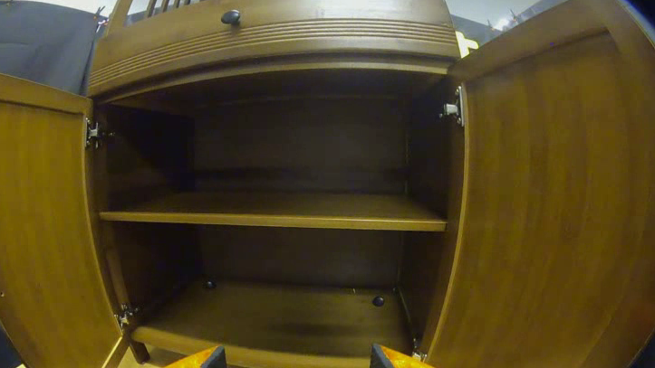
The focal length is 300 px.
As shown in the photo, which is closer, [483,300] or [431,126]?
[483,300]

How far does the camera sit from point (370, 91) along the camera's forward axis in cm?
52.3

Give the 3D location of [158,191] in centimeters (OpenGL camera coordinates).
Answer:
(-34.8, -0.5, -53.3)

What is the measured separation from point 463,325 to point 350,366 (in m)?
0.233

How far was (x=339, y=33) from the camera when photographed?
0.310m

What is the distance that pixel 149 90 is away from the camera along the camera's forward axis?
0.341 m

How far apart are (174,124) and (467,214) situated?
61.0 centimetres

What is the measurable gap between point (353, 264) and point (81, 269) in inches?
23.03

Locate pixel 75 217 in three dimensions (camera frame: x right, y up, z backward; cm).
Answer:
(-36.5, -3.7, -30.4)

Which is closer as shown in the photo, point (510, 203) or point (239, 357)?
point (510, 203)

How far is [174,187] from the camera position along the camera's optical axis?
1.948ft

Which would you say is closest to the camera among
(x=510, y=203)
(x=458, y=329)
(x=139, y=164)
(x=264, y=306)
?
(x=510, y=203)

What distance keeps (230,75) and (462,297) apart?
0.403 metres

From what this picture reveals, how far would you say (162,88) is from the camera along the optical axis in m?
0.341

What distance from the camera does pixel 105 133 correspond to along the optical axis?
0.374 metres

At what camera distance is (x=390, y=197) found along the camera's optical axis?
21.47 inches

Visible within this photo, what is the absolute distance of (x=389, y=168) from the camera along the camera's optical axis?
0.643 m

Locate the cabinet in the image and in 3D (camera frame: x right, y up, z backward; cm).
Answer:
(279, 24), at (-5.2, 23.3, -31.4)
